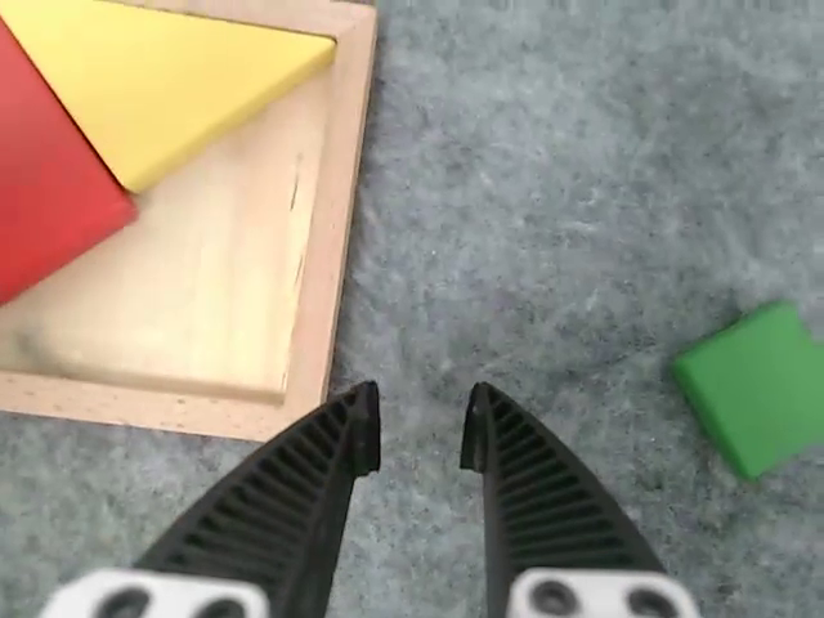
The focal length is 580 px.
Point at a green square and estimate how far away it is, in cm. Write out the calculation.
Location: (751, 380)
Edges: (728, 328), (798, 452)
Size in pixels = sqrt((798 - 728)**2 + (452 - 328)**2) = 142 px
Actual size ~ 3.8 cm
Depth = focal length * actual size / size in pixels = 580 * 3.8 / 142 = 15.5 cm
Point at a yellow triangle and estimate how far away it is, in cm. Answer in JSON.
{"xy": [152, 83], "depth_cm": 16.2}
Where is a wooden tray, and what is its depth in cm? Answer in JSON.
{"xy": [189, 325], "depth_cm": 16.4}
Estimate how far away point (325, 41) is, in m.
0.166
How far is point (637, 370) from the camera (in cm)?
16.8
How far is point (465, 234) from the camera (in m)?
0.170
